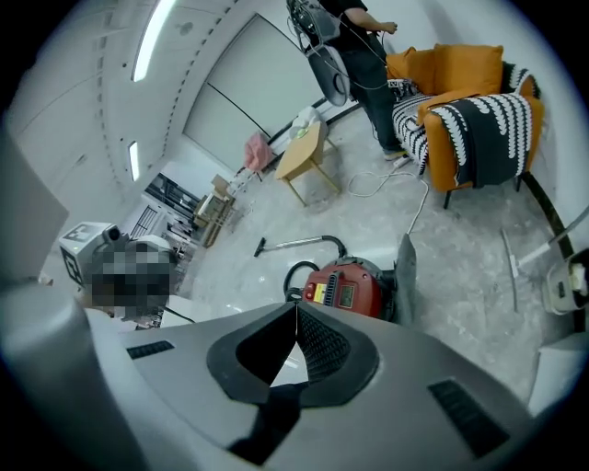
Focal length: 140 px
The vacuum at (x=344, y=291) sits 15 in from the camera.
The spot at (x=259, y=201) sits 102 in from the camera.
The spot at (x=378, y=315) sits 13 in from the camera.
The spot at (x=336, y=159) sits 60 in from the camera.
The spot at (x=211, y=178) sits 163 in from the camera.
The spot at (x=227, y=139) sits 118 in from the camera.
